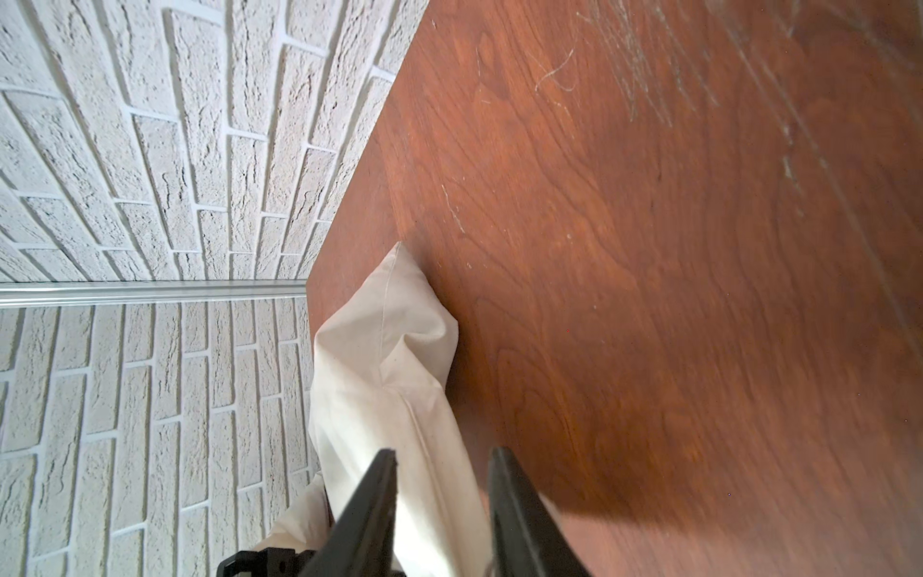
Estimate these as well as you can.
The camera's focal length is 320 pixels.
- How big is the sideways gap from the hand to the soft cream cloth soil bag at <386, 343>, and which way (centimeters)? Round it. Format: JSON Positive means right.
- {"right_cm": -4}
- How far should the end effector advance along its axis to be level with the soft cream cloth soil bag at <386, 343> (centimeters)? Round it. Format: JSON
- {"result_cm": 12}
